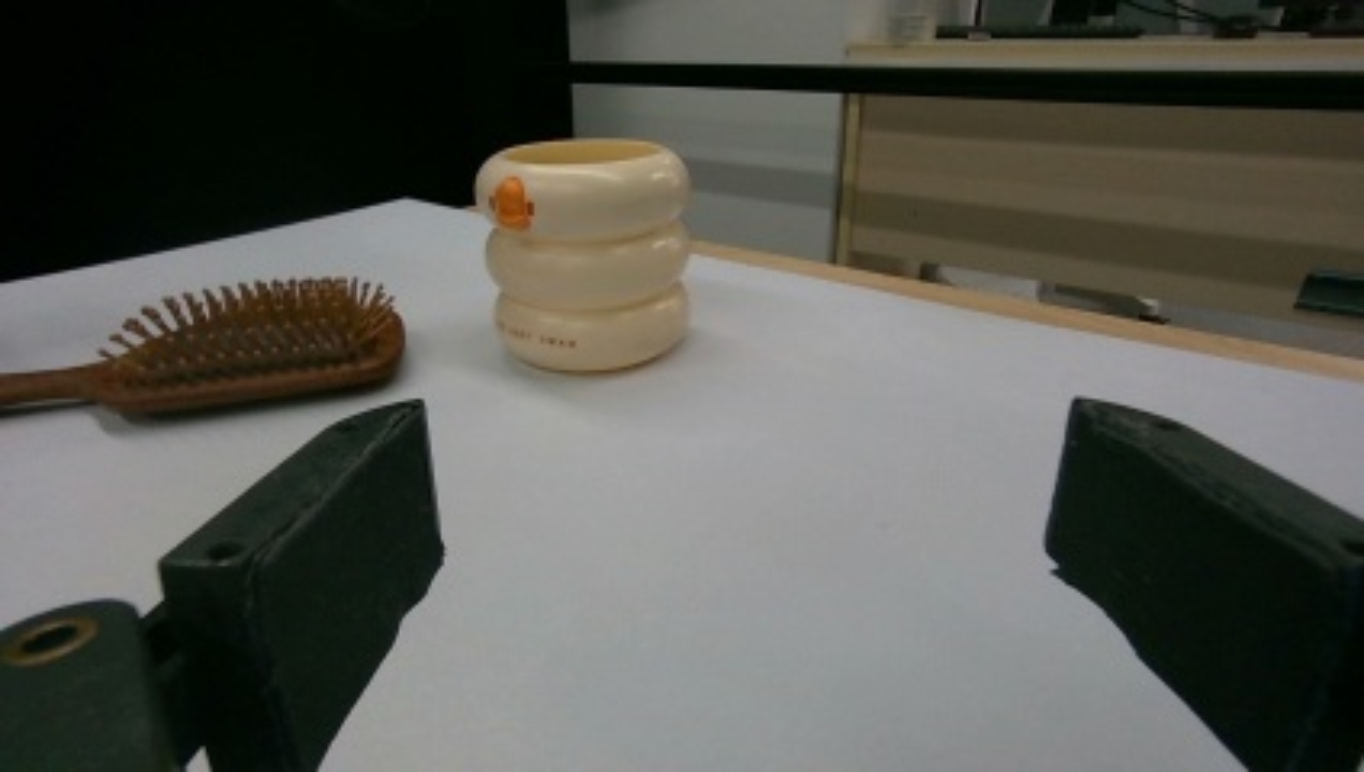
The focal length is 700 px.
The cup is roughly 3.8 inches across.
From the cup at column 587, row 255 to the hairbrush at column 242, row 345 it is 6.7 inches.
